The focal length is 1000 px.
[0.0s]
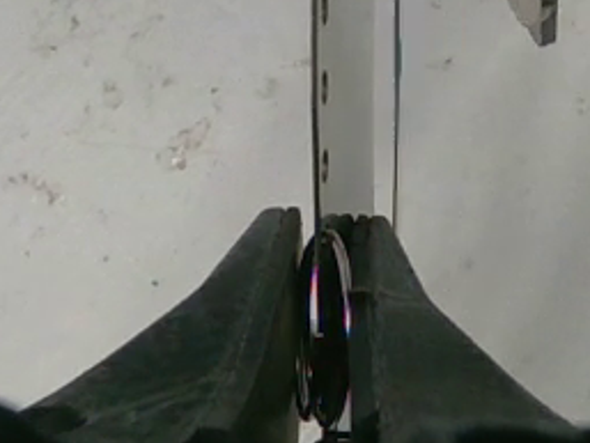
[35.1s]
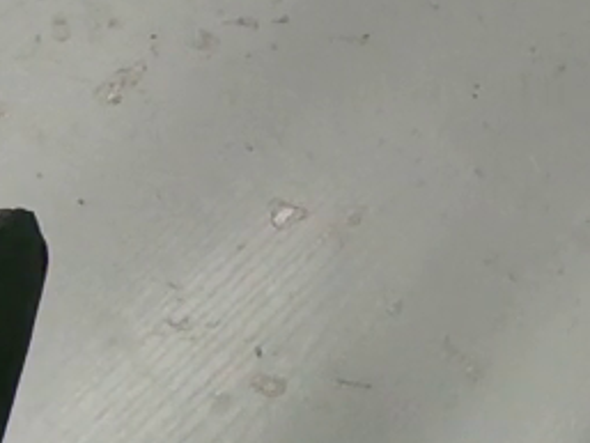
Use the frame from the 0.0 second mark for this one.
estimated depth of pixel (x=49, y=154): 34.2 cm
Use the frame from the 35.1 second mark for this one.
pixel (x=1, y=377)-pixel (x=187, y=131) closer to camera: Pixel (x=1, y=377)
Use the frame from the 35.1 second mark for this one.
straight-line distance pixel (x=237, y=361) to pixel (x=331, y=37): 12.3 cm
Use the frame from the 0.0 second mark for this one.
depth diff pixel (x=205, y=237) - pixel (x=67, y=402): 24.5 cm
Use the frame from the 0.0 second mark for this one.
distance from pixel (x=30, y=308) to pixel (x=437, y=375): 26.3 cm
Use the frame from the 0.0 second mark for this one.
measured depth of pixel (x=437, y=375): 8.6 cm
